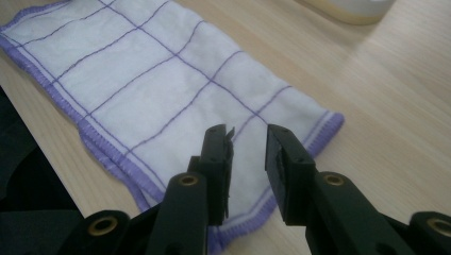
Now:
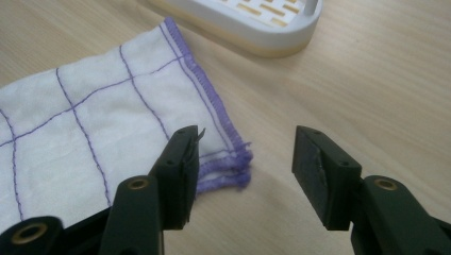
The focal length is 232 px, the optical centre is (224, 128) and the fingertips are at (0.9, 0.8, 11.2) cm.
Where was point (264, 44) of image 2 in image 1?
[348, 8]
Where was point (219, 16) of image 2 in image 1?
out of view
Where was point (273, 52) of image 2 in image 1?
[356, 18]
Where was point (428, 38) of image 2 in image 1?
out of view
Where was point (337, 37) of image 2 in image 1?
[407, 17]
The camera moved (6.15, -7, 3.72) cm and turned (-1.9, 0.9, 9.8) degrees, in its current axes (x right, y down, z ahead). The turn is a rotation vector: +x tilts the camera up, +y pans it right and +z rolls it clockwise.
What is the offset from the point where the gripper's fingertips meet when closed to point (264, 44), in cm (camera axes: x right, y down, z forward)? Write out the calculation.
Same point in image 1: (348, 8)
Lens distortion: small
With the camera's turn undone = (348, 8) rotated by (1.9, -0.9, -9.8) degrees = (323, -20)
Disparity in y = -20 - 44 = -64 px
Pixels from centre = -20 - 128 = -148 px
Depth = (focal length * move down - pixels from centre * move ahead) / disparity = (232 * (-7) - (-148) * 3.72) / (-64) = (-1624 - (-550.56)) / (-64) = -1073.44 / (-64) = 16.8 cm
Right of the camera = (x - centre x) * depth / focal length = (264 - 224) * 16.8 / 232 = 2.9 cm
Down from the camera = (y - centre y) * depth / focal length = (44 - 128) * 16.8 / 232 = -6.1 cm
From the fingertips = (right, down, depth) - fingertips = (2.9, -6.1, 16.8) - (0.9, 0.8, 11.2) = (2.0, -6.9, 5.6) cm
Would closing now pinch that exact spot? no
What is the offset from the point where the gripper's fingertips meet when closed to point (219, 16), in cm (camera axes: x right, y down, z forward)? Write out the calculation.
Same point in image 1: out of view, so can't triangulate
Estimated depth ~ 16.9 cm
Right of the camera = (x - centre x) * depth / focal length = (219 - 224) * 16.9 / 232 = -0.4 cm
Down from the camera = (y - centre y) * depth / focal length = (16 - 128) * 16.9 / 232 = -8.2 cm
From the fingertips = (right, down, depth) - fingertips = (-0.4, -8.2, 16.9) - (0.9, 0.8, 11.2) = (-1.3, -9.0, 5.7) cm
Would closing now pinch that exact spot? no
